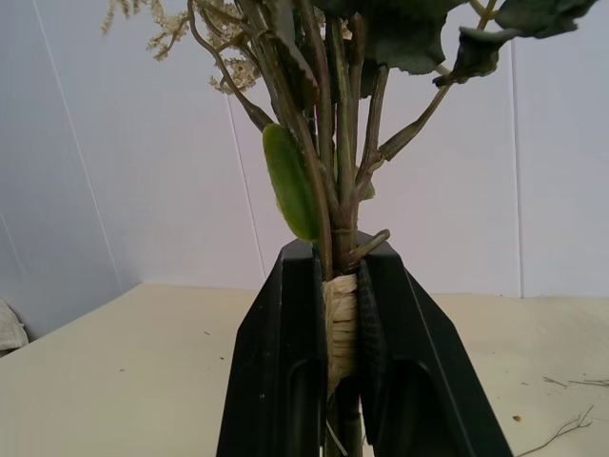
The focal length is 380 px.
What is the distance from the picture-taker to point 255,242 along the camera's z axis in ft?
2.052

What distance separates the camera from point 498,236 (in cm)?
46.5

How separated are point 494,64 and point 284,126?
0.158ft

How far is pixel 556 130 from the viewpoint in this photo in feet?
1.336

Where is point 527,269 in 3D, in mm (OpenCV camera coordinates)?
(284, 52, 463)

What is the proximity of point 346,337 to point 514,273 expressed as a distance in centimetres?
47.6

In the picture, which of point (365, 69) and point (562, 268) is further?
point (562, 268)

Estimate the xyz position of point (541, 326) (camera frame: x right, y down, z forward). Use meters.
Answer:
(0.277, 0.112, 0.423)

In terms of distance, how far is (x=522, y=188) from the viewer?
17.28 inches

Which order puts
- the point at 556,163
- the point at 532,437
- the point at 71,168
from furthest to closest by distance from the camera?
1. the point at 71,168
2. the point at 556,163
3. the point at 532,437

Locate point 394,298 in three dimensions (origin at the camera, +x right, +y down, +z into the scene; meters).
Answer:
(0.017, 0.013, 0.067)

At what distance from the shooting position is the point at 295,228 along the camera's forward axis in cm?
8.2

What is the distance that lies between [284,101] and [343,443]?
7.2cm

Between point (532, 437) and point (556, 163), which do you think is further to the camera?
point (556, 163)

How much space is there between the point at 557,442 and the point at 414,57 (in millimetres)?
326

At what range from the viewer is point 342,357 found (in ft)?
0.247

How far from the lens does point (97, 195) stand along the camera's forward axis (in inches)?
30.05

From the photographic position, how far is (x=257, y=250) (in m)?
0.630

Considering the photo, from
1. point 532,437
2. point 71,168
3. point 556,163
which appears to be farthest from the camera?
point 71,168

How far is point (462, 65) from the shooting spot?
0.082 m

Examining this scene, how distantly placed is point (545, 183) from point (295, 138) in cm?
45.0

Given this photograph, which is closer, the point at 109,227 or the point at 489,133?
the point at 489,133

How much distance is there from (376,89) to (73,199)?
873 mm
